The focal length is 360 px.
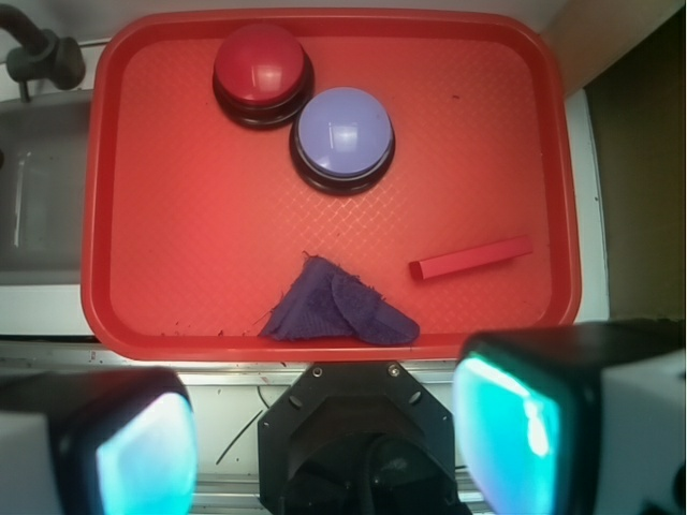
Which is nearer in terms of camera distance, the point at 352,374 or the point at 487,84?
the point at 352,374

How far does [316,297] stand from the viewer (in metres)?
0.273

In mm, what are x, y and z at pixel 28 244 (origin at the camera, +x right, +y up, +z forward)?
(-261, 16, 291)

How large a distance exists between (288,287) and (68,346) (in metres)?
0.194

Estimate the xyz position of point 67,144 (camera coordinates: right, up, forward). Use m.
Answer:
(-0.231, 0.106, 0.299)

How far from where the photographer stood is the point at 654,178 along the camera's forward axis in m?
0.249

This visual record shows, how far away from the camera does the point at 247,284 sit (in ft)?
0.944

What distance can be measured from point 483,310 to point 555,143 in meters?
0.154

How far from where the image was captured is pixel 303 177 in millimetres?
292

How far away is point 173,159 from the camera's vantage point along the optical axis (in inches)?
11.64

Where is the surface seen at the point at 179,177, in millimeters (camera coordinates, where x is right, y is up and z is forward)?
(-123, 72, 294)

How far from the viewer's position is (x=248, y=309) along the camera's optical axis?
0.939ft

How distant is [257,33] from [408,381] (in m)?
0.299

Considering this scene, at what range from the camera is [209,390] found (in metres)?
0.285

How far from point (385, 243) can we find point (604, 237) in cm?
20.1

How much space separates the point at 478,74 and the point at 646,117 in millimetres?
140

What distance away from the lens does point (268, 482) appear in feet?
0.850

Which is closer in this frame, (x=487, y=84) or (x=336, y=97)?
(x=336, y=97)

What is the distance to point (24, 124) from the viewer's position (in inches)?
11.79

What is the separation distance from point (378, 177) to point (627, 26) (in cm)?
20.7

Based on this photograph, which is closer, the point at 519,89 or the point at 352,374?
the point at 352,374
